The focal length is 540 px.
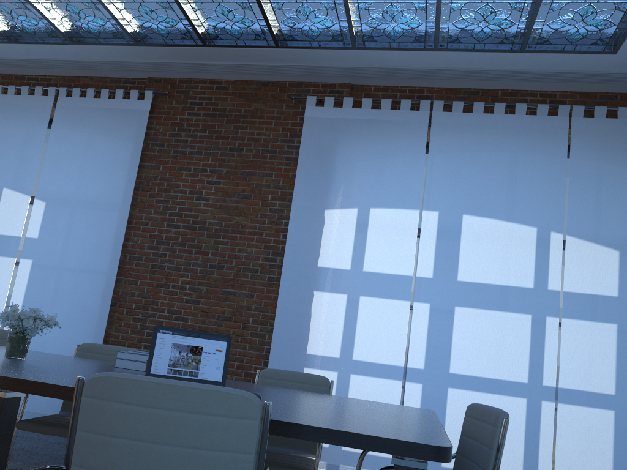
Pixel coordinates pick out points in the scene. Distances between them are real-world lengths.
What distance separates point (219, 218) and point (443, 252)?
7.81ft

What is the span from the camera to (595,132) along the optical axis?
5.24 m

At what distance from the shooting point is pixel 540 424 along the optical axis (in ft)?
15.8

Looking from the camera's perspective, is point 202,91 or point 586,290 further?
point 202,91

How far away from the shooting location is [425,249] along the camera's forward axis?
209 inches

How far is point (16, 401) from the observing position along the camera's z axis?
2224 mm

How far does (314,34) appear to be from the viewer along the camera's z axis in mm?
5130

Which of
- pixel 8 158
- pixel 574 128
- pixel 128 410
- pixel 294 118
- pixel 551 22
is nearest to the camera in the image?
pixel 128 410

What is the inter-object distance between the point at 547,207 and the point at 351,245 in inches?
74.9

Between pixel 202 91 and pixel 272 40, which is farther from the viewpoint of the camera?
pixel 202 91

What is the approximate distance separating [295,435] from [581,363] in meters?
3.90

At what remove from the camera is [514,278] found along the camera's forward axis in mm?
5097

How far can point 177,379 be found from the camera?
2.65 meters

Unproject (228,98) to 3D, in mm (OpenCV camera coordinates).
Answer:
(-965, -1792, 6132)

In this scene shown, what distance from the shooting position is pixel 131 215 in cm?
605

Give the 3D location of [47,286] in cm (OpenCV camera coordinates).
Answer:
(-293, 33, 597)

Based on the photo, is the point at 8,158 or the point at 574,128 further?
the point at 8,158

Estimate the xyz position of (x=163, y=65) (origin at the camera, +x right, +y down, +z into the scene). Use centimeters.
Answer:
(-167, -213, 606)

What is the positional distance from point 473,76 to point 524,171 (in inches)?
42.4

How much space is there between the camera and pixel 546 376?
487 centimetres

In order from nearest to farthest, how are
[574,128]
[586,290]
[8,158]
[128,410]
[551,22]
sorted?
[128,410] → [551,22] → [586,290] → [574,128] → [8,158]

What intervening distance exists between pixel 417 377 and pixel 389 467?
2.90 metres

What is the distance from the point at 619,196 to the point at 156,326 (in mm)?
4452
